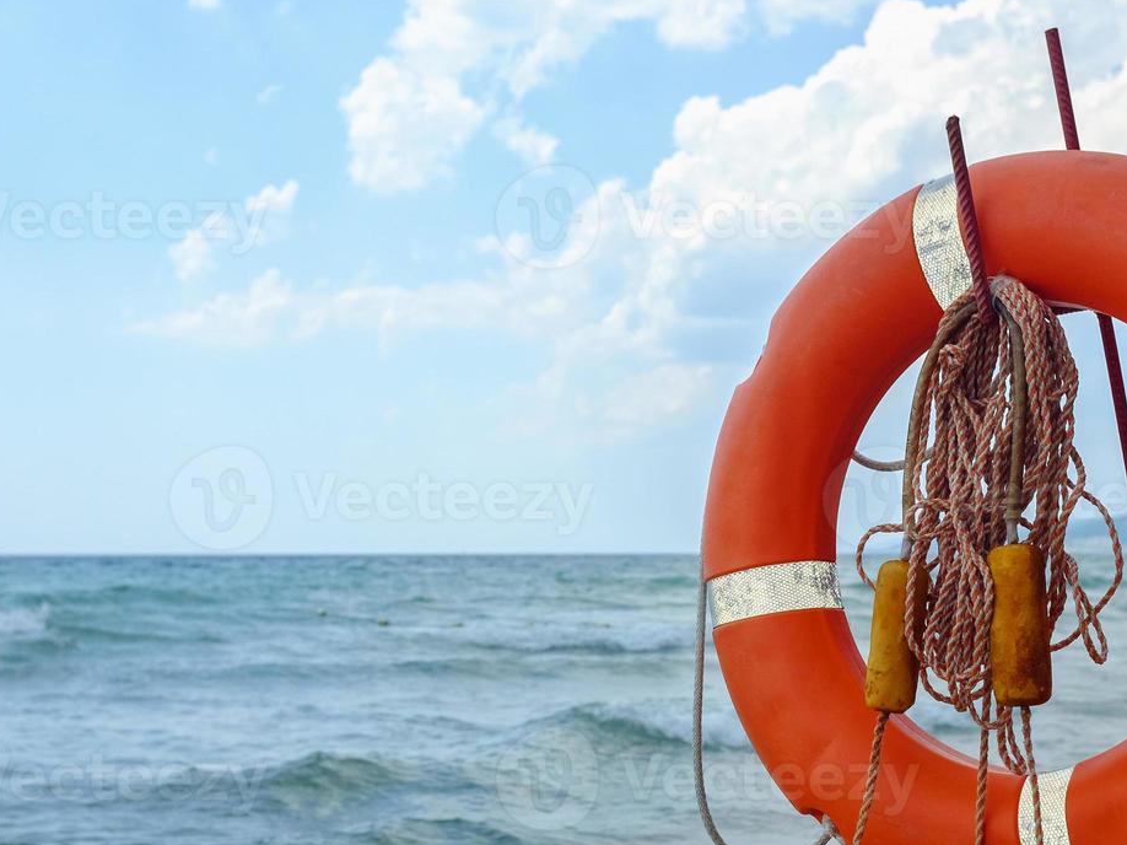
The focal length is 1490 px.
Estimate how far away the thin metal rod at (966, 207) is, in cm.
207.7
